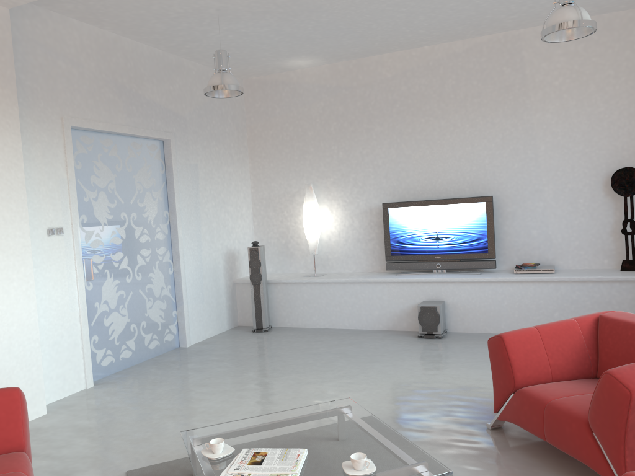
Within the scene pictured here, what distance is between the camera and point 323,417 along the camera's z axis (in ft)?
10.9

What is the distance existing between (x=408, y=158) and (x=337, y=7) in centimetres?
234

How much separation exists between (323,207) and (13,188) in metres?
4.13

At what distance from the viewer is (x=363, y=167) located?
738 cm

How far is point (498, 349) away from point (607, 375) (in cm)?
86

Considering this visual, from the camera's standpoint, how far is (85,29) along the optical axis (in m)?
5.35

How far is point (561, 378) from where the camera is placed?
3442 millimetres

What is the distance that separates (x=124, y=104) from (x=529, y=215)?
4777mm

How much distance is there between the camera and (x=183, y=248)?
6.57 m

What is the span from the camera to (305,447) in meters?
2.91

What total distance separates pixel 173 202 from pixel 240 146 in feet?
5.82

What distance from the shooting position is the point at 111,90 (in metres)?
5.63

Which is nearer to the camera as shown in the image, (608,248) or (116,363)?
(116,363)

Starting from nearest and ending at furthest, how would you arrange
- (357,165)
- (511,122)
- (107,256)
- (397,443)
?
(397,443), (107,256), (511,122), (357,165)

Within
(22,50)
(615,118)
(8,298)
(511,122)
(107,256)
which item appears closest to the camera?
(8,298)

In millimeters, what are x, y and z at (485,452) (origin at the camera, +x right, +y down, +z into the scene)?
(1021, 1308, 3347)

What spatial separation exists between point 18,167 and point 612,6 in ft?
19.8

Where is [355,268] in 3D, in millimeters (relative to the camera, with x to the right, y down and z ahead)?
(514, 412, 7533)

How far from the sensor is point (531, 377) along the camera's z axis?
3384mm

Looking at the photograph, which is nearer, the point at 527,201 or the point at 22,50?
the point at 22,50

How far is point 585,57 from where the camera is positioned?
6221 millimetres

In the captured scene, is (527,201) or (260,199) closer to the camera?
(527,201)

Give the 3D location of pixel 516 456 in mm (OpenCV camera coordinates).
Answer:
(1187, 1301, 3273)
